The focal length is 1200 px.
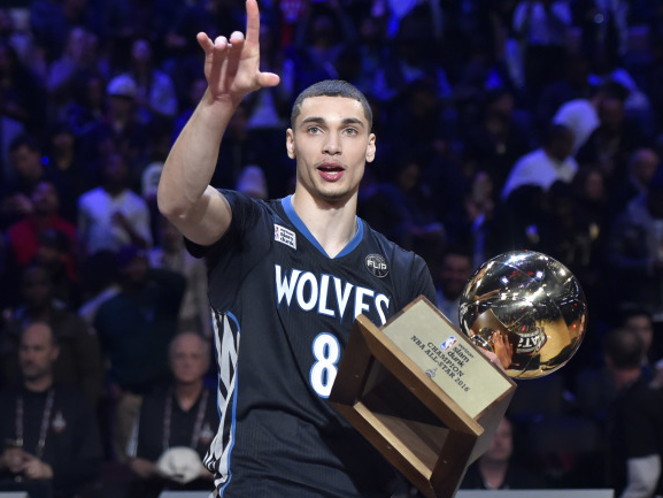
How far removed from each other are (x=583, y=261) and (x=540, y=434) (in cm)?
163

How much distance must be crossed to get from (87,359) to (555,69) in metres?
4.93

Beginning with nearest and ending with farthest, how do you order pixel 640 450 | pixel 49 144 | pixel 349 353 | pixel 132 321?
1. pixel 349 353
2. pixel 640 450
3. pixel 132 321
4. pixel 49 144

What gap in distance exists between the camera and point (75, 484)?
254 inches

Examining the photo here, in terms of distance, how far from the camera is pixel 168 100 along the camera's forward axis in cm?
996

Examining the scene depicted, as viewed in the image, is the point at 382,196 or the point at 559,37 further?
the point at 559,37

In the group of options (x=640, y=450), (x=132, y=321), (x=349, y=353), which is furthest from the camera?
(x=132, y=321)

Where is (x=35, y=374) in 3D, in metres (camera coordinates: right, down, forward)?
(-1.68, 0.71, 6.79)

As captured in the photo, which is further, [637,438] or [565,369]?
[565,369]

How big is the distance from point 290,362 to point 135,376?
14.5 ft

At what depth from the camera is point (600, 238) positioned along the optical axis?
7.88 meters

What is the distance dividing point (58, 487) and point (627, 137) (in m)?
4.93

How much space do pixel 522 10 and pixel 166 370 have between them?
16.2ft

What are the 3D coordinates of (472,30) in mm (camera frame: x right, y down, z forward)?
(1250, -1932, 10672)

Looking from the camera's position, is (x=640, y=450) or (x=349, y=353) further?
(x=640, y=450)

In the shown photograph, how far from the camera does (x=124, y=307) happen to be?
7531 mm

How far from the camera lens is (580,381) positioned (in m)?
6.96

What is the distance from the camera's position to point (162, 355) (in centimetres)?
743

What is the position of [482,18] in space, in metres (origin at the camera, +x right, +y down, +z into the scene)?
(1.33, -2.04, 10.70)

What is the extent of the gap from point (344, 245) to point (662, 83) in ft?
22.3

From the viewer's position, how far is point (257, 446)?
10.2 feet

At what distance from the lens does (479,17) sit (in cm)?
1070

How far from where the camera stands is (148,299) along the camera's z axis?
758 centimetres
